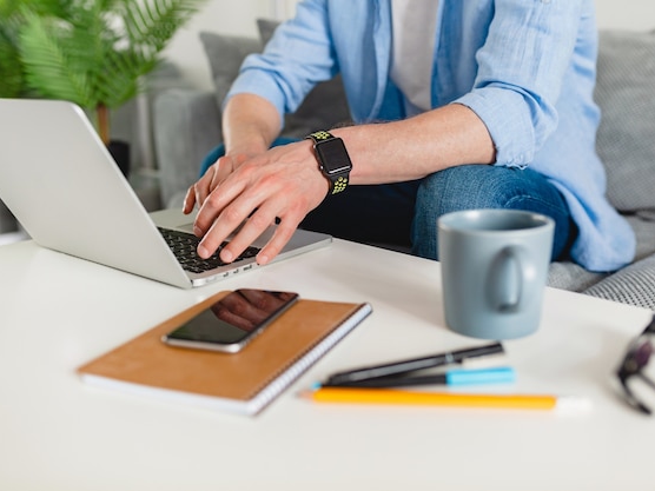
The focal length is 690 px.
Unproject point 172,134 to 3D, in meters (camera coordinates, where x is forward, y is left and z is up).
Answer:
(1.94, 0.44, 0.31)

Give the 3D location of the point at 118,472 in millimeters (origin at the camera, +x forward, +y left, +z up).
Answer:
(389, 118, -129)

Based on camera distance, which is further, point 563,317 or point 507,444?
point 563,317

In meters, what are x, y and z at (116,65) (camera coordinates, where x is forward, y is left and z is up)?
(2.17, 0.67, 0.57)

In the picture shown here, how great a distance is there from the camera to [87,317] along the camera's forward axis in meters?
0.62

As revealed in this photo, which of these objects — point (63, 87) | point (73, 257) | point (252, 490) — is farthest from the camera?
point (63, 87)

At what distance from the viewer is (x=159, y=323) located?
590 millimetres

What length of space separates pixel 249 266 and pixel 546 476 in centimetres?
42

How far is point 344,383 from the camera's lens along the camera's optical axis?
1.50 ft

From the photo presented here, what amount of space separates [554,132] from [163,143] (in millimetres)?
1254

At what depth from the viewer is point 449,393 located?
1.48ft

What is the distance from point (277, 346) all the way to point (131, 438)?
4.9 inches

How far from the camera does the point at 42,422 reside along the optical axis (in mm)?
444

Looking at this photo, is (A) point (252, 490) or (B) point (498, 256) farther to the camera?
(B) point (498, 256)

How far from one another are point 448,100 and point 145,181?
1.63 metres

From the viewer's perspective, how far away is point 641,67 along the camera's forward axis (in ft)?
4.30

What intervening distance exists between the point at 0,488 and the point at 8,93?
2.04 meters

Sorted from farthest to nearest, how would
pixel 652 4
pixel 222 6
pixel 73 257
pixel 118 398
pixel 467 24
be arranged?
pixel 222 6 → pixel 652 4 → pixel 467 24 → pixel 73 257 → pixel 118 398

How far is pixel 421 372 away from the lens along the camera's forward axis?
0.48 metres

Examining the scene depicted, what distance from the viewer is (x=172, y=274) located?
0.67 meters

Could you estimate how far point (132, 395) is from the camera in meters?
0.47

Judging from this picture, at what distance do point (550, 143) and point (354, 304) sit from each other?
0.59 metres

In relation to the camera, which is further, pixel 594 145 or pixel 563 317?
pixel 594 145
